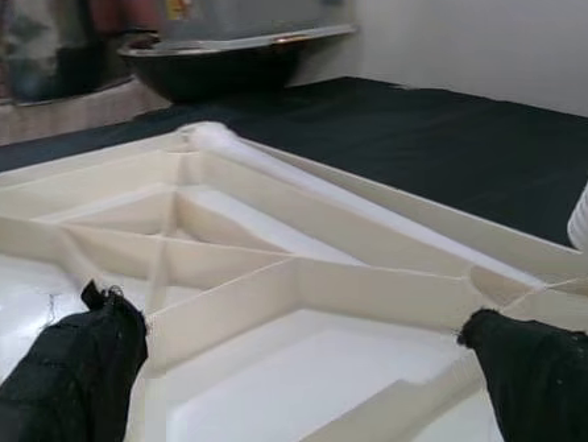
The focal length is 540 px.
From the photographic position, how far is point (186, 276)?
1.121ft

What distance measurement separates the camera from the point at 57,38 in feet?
3.473

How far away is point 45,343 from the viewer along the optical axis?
0.076m

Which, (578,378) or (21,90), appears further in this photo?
(21,90)

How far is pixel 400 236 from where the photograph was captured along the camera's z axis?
0.342 metres

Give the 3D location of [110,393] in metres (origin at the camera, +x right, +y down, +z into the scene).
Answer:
(-0.029, 0.027, 0.082)

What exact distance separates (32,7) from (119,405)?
1.137 meters

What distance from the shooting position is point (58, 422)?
0.211 ft

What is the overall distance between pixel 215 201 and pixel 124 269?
4.67 inches

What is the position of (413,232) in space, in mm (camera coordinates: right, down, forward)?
(75, 8, 341)

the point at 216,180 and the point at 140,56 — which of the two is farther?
the point at 140,56

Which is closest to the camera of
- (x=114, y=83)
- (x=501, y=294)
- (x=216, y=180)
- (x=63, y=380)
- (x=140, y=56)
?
(x=63, y=380)

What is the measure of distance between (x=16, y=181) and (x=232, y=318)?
30.8cm

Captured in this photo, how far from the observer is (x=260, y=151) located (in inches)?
20.48

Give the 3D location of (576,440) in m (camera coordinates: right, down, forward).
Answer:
(0.038, 0.029, 0.072)

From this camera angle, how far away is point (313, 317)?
303mm

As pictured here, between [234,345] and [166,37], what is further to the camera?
[166,37]

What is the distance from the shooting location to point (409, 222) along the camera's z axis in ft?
1.177

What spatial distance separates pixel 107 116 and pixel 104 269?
2.681 ft

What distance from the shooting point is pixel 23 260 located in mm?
391

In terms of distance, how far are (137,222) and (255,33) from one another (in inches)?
21.89

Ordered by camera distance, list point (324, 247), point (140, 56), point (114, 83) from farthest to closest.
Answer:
point (114, 83) > point (140, 56) > point (324, 247)

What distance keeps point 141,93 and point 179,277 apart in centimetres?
84.1
